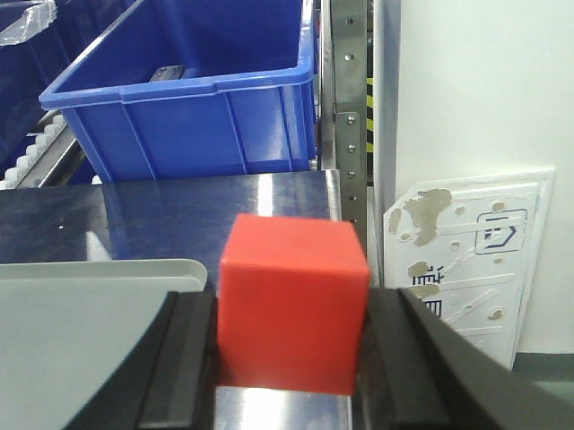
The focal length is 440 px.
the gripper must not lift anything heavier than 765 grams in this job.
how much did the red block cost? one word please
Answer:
unknown
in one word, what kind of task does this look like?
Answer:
picking
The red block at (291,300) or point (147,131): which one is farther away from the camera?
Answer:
Point (147,131)
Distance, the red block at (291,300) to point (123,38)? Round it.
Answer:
31 inches
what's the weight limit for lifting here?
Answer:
the limit is 765 grams.
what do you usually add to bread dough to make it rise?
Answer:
yeast, usually
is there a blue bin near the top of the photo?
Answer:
yes, there is
